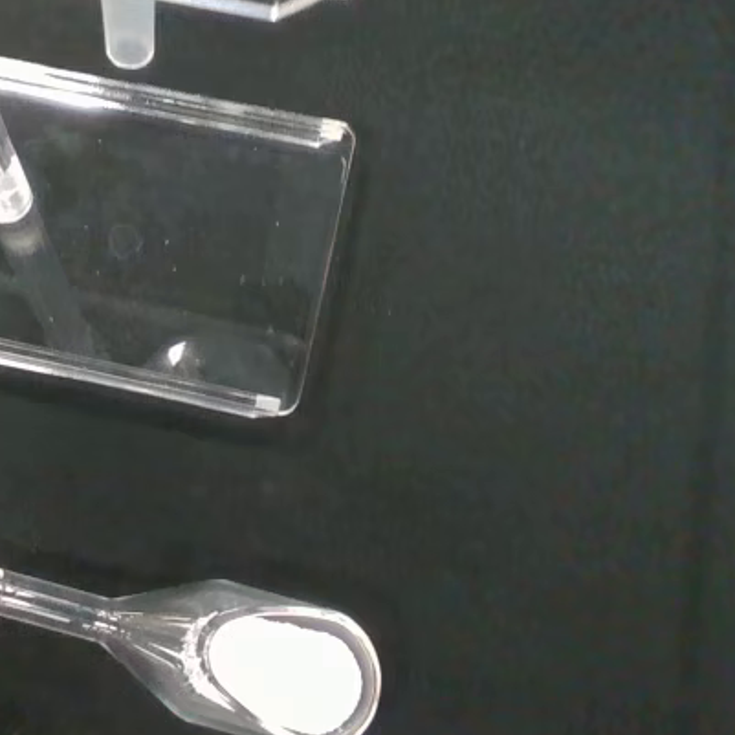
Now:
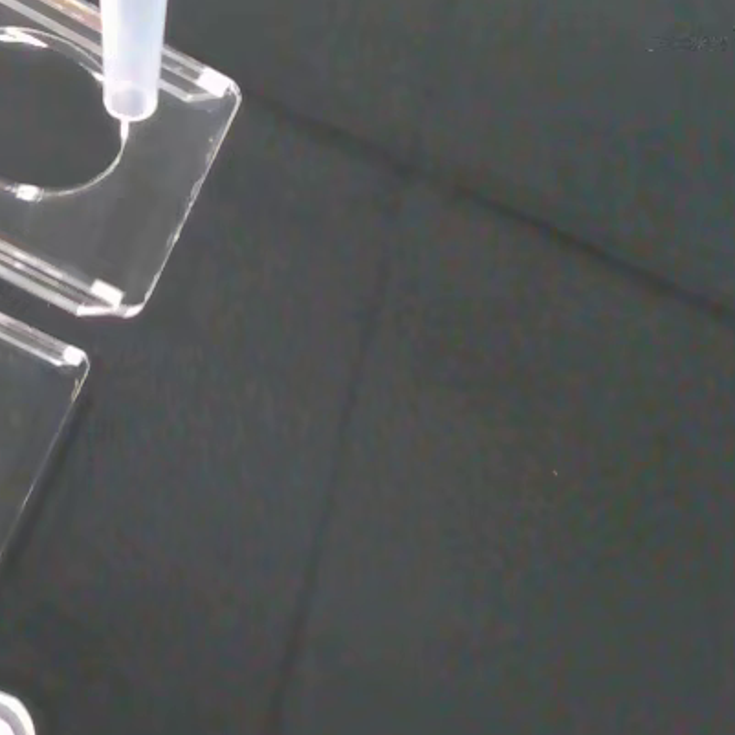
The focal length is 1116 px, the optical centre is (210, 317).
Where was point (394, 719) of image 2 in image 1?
out of view
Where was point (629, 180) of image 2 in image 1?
out of view
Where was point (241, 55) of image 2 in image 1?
out of view
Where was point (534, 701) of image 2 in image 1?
out of view
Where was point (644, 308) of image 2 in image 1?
out of view
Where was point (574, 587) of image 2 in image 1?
out of view
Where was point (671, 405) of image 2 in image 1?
out of view
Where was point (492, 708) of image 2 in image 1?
out of view
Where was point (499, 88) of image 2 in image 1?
out of view
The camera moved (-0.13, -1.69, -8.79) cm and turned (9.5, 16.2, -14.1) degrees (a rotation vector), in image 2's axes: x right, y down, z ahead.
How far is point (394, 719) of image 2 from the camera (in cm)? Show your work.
Match in image 1: out of view, so can't triangulate
Estimated depth ≈ 42.2 cm
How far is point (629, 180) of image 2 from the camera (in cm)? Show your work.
Match in image 1: out of view, so can't triangulate
Estimated depth ≈ 60.7 cm
